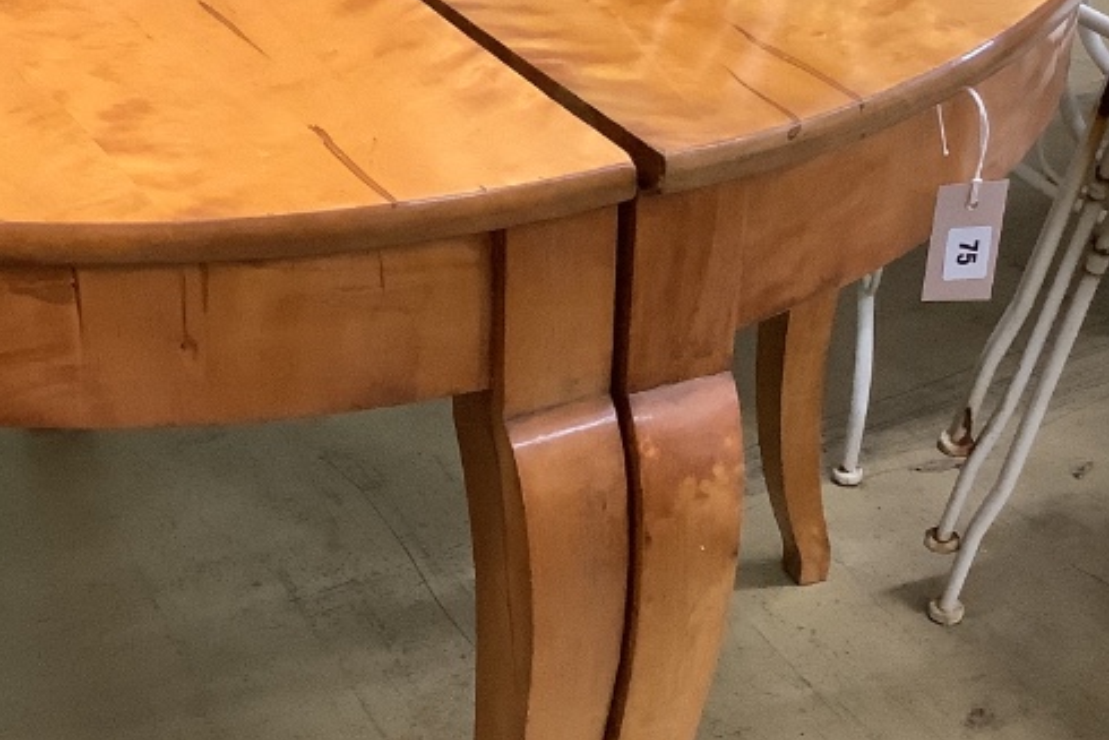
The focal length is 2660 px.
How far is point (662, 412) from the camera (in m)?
1.570
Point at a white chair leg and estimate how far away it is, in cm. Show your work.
Location: (1019, 426)
Edge pixels: (938, 621), (1103, 231)
Size in the image = sqrt((1103 - 938)^2 + (621 - 231)^2) = 423 px
Actual size ≈ 38.6 cm
Depth = focal length * actual size / size in the image = 2660 * 38.6 / 423 = 242.7 cm
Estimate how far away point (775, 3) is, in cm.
161.5
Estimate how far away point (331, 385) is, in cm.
152.1
